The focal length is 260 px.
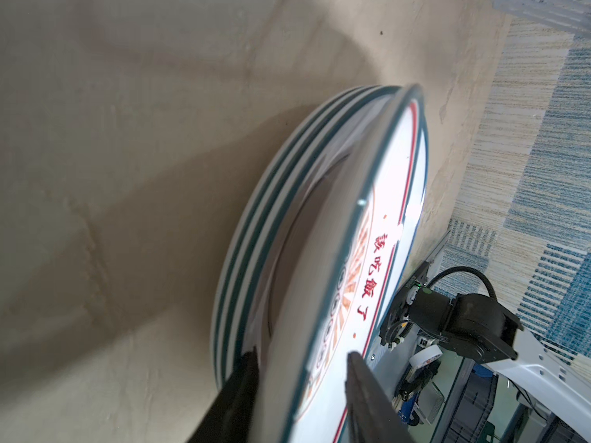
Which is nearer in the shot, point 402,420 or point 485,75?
point 402,420

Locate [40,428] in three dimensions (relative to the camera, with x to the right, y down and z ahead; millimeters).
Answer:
(-82, 62, 88)

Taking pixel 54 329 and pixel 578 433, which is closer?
pixel 54 329

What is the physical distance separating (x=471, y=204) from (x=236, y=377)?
28.72 inches

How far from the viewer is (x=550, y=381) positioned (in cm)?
34.1

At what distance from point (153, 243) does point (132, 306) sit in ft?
0.08

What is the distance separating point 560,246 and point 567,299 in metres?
0.12

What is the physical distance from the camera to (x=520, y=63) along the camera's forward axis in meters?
0.52

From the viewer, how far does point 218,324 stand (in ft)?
0.32

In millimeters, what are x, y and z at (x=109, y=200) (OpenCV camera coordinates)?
(-56, -6, 82)

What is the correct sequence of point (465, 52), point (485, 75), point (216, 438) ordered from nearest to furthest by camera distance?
point (216, 438) < point (465, 52) < point (485, 75)

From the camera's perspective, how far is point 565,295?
0.55m

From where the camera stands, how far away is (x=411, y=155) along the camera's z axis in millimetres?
162

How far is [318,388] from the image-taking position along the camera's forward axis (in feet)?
0.59

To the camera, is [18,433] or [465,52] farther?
[465,52]

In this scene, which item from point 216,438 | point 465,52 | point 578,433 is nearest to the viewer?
point 216,438

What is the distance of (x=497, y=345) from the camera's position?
1.154 feet

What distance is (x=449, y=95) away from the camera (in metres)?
0.32

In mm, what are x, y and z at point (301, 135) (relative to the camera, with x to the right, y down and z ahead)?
(2, -31, 100)

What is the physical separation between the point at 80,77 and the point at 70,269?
0.05 metres

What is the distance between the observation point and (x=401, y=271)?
24.8 centimetres

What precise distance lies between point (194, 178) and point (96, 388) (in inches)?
3.11

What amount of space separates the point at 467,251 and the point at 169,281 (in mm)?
754
